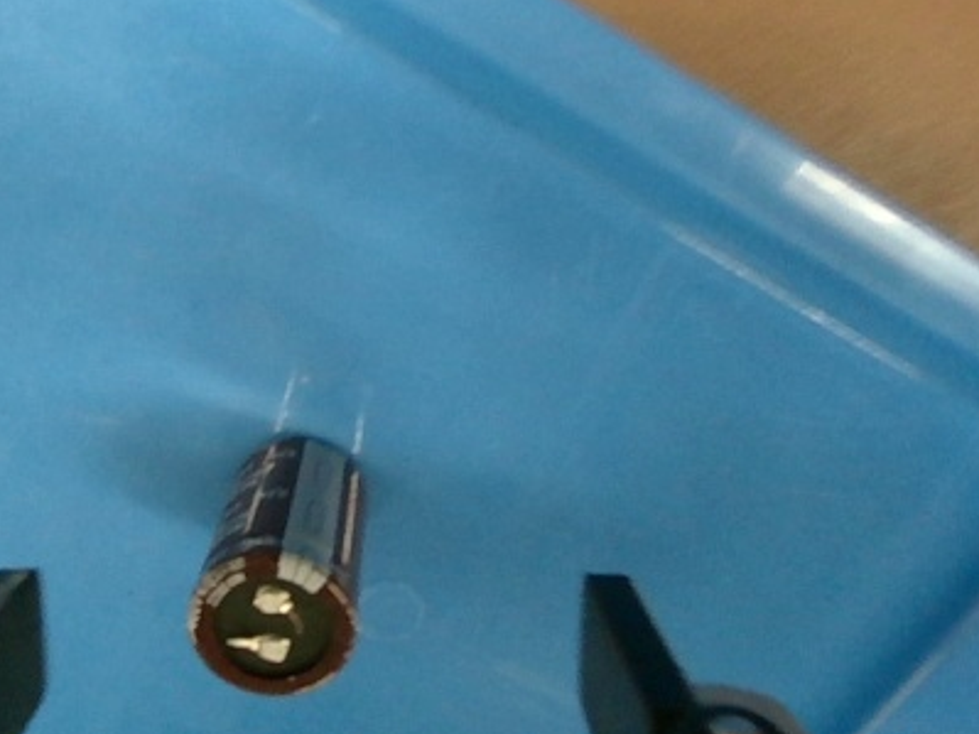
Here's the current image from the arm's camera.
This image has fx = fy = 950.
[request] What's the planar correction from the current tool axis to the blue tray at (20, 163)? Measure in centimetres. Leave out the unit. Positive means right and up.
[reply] [-6.1, 8.1]
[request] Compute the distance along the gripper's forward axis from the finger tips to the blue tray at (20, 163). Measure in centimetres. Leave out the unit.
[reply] 3.7
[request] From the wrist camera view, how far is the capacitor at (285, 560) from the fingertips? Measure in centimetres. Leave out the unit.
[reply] 1.3
